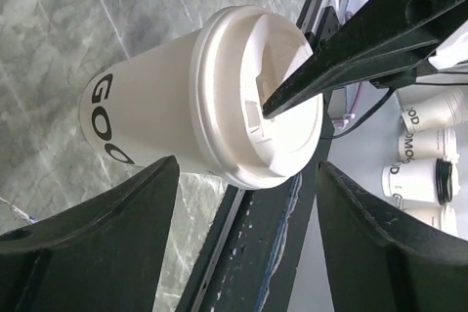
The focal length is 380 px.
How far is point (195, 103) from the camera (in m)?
0.153
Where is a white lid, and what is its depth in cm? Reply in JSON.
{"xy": [249, 49], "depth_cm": 16.2}
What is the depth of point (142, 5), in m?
0.273
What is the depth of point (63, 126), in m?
0.216
